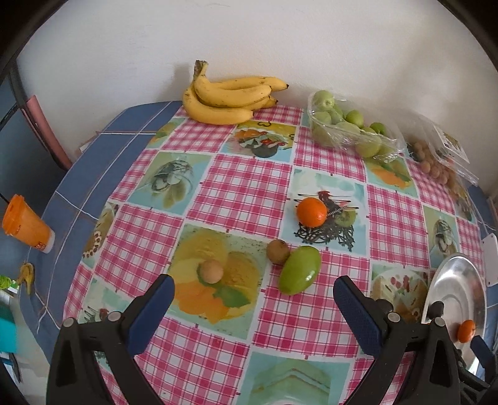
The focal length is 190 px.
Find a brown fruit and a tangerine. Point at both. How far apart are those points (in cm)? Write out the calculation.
Brown fruit: pixel (278, 252), depth ≈ 19.7 cm
Tangerine: pixel (312, 212), depth ≈ 21.1 cm
Offset across the image ≈ 5.8 cm
Depth offset = 21.1 - 19.7 = 1.4 cm
Distance = sqrt(offset across the image^2 + depth offset^2) = sqrt(5.8^2 + 1.4^2) = 6.0 cm
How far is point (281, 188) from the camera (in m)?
0.263
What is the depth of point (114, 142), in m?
0.362
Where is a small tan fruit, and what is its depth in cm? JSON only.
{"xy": [212, 272], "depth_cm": 19.0}
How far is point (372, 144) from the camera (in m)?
0.245
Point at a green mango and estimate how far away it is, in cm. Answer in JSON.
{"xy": [299, 269], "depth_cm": 17.6}
